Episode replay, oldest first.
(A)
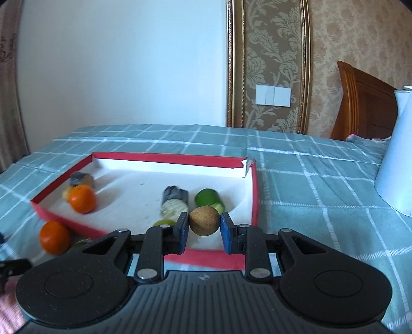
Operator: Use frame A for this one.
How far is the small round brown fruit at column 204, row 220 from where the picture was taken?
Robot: About 12.6 centimeters.
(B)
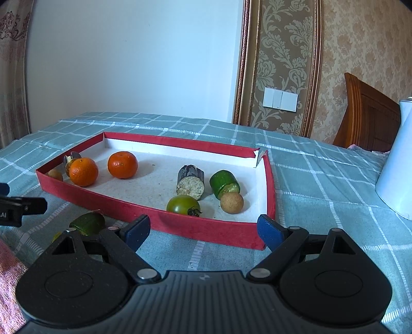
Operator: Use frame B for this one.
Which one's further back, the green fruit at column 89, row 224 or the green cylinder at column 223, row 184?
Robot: That would be the green cylinder.
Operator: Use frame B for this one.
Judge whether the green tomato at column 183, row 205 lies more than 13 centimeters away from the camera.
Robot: Yes.
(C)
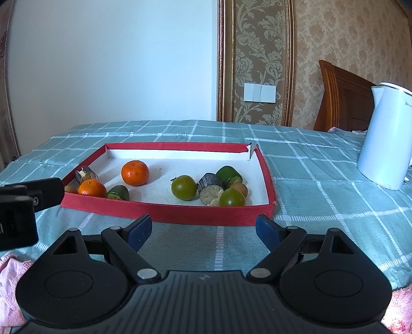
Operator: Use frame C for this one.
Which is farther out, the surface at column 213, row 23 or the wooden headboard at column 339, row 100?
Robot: Farther: the wooden headboard at column 339, row 100
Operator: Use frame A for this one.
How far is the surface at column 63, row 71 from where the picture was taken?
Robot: Depth: 69.2 centimeters.
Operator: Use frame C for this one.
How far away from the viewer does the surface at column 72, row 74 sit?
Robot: About 70.2 centimeters from the camera.
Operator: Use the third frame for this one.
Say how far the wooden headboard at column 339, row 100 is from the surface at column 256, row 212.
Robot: ~106.9 centimeters
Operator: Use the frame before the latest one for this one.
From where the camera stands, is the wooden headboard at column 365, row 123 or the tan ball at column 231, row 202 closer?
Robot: Pretty sure it's the tan ball.
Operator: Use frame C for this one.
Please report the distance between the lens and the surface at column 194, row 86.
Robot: Its depth is about 85.8 centimeters.
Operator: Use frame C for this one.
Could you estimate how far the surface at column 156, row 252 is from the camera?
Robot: It's 18.7 centimeters away.
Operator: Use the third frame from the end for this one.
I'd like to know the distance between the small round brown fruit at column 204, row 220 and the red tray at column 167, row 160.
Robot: Roughly 22.2 centimeters.
